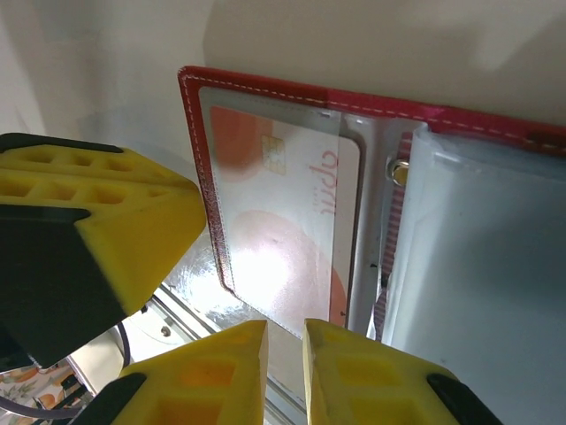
Q: What's the depth of the card seen at (283, 230) in this frame in centimeters? Round it. Format: JSON
A: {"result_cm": 11}
Q: Check: the spot at (381, 204) nearer than 4 cm to camera? Format: JSON
A: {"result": false}
Q: Can you tell how far the spot at (40, 279) is from the camera in centimeters? Round it. Format: JSON
A: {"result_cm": 9}
Q: Relative to the camera, is the spot at (265, 198) farther off than the spot at (178, 292)? Format: JSON
A: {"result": false}
Q: Depth ordering question: the spot at (205, 345) in front of the spot at (21, 353) relative to the camera? Format: JSON
A: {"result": true}
Q: For this image, determine the depth of the spot at (348, 79). In centimeters, please. Round it. Format: JSON
A: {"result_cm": 8}
Q: From the spot at (381, 204), how far is the card seen at (283, 230) in centimeters? Round it. Format: JSON
A: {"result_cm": 4}
